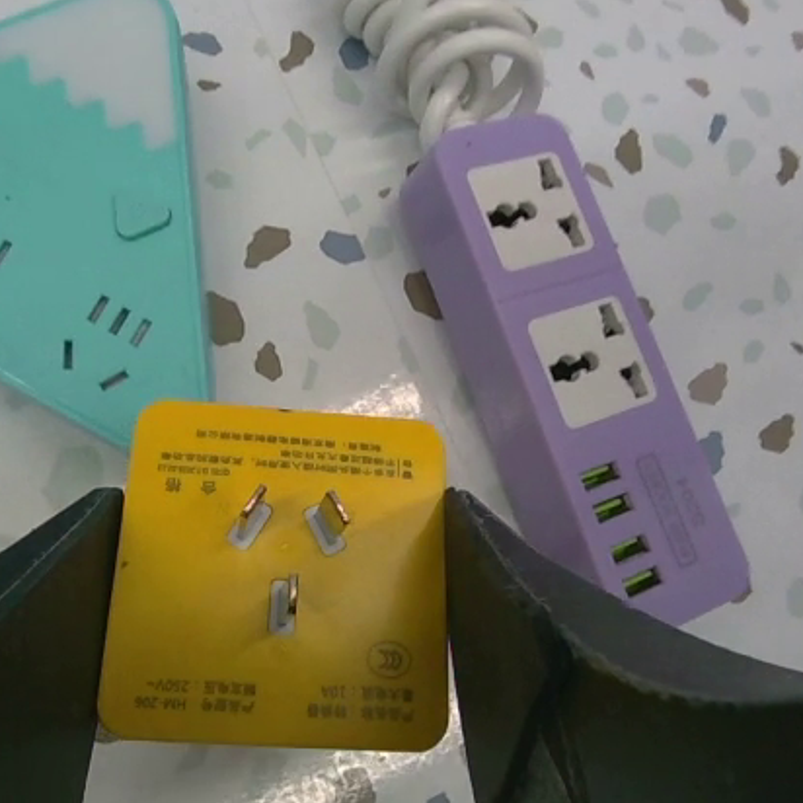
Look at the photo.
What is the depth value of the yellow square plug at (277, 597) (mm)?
about 130 mm
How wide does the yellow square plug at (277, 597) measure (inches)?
about 2.2 in
